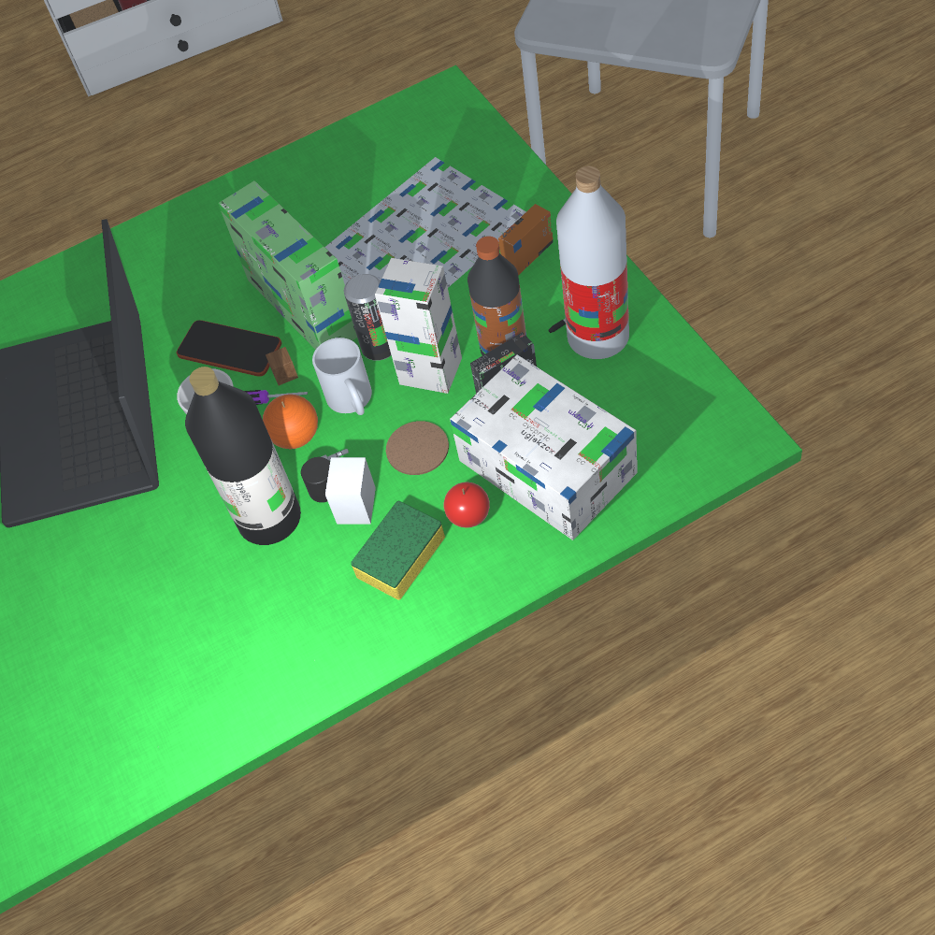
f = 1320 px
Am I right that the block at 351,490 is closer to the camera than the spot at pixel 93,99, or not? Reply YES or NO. YES
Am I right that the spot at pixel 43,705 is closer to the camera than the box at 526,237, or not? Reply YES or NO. YES
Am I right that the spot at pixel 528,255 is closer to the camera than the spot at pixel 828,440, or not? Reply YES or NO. YES
